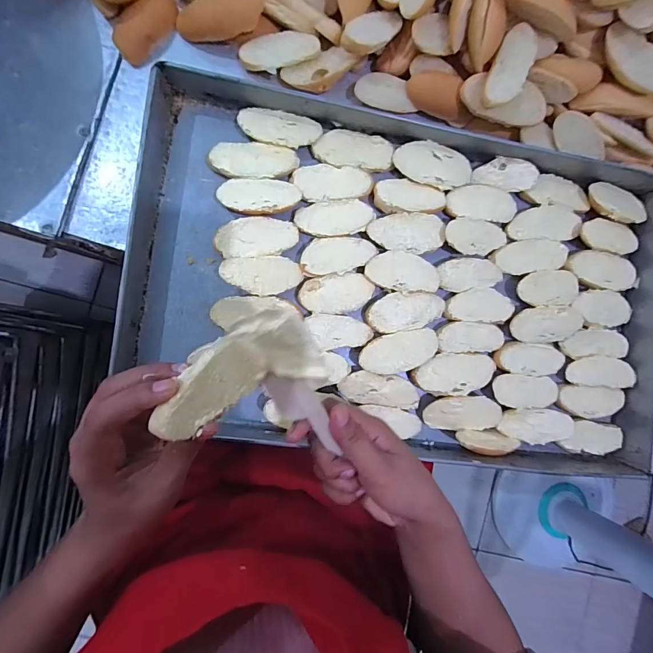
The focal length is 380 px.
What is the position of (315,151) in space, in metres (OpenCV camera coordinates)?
(-0.012, -0.199, 0.424)

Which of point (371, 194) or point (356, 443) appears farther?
point (371, 194)

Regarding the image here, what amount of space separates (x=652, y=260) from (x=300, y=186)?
1.462 ft

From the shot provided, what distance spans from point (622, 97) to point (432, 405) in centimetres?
43.9

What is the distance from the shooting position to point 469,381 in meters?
0.45

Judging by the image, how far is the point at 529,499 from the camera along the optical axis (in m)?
1.11

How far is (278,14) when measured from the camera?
0.40 m

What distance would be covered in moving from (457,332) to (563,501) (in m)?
0.99

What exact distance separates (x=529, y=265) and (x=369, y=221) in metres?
0.21

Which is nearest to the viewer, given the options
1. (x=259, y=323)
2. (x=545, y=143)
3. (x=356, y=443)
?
(x=259, y=323)

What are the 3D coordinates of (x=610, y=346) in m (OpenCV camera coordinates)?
(0.363, 0.025, 0.479)

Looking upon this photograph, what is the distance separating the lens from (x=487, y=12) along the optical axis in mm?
379

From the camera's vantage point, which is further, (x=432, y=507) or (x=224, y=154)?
(x=224, y=154)

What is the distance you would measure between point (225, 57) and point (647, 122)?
0.54 metres

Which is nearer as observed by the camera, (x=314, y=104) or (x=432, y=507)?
(x=432, y=507)

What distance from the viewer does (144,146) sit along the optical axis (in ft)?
1.19

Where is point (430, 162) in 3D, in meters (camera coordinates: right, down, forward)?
(0.122, -0.193, 0.436)

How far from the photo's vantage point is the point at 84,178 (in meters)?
0.40

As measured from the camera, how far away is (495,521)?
1136mm

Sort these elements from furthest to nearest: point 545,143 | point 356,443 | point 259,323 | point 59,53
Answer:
point 545,143
point 59,53
point 356,443
point 259,323

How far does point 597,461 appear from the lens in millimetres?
480

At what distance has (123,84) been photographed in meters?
0.41

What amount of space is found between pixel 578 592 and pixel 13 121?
1.69 meters
